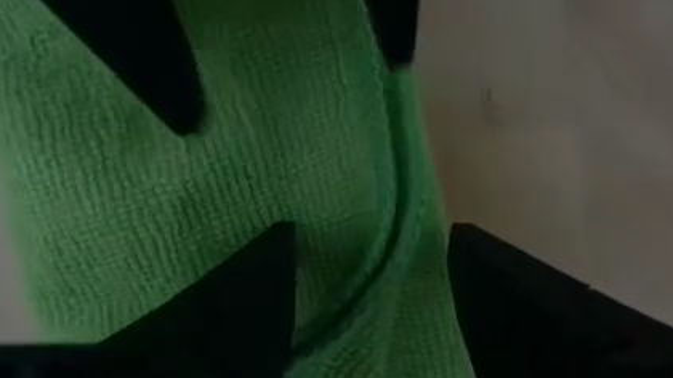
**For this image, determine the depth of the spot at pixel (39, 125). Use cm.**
Approx. 12.8 cm.

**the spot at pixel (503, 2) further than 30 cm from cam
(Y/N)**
N.

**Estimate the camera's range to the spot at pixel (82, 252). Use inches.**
Approx. 5.2 in.

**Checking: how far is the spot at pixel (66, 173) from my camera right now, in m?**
Approx. 0.130 m.

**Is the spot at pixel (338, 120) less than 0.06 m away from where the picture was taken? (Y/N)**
N.

